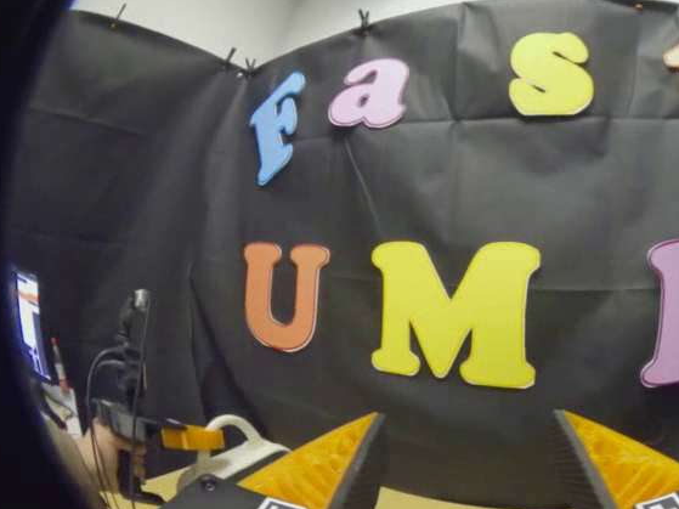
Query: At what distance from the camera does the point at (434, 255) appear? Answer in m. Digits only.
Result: 0.764
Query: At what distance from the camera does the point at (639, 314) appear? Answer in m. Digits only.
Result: 0.531
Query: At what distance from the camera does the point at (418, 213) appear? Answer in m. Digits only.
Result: 0.786
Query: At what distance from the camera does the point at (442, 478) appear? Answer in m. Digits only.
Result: 0.715
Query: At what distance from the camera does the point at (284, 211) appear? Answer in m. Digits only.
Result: 1.059
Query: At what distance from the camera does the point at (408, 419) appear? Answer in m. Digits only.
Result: 0.765
